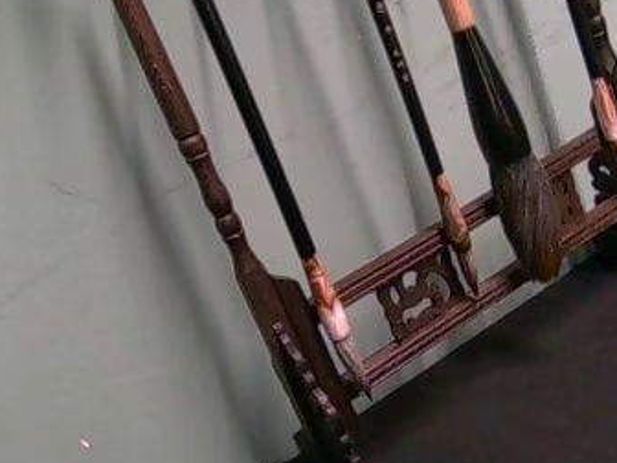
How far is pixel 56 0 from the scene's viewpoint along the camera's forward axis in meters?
0.41

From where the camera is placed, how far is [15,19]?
0.40m

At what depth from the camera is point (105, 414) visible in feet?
1.47

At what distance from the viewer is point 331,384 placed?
0.37 m

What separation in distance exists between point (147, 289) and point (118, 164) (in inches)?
3.09

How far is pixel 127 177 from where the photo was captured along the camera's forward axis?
17.08 inches

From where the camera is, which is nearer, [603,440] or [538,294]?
[603,440]

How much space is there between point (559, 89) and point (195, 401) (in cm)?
33.7

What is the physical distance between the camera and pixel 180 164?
44.3 centimetres

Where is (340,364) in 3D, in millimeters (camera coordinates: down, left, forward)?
(68, -16, 386)

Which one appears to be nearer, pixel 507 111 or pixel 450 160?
pixel 507 111

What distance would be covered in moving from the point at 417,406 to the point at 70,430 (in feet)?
0.69

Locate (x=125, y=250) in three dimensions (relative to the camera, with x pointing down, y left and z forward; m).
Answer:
(0.011, 0.111, 0.440)

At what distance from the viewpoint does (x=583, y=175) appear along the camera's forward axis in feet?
1.65

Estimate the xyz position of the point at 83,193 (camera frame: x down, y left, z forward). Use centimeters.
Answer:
(-2.3, 13.4, 42.7)

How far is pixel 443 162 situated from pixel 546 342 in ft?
0.43

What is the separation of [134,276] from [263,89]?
0.460 ft

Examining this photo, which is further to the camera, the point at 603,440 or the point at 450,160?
the point at 450,160

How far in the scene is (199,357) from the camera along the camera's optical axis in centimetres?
46.3

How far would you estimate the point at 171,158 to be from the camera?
0.44 meters

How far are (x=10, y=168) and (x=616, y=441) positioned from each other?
0.36 metres
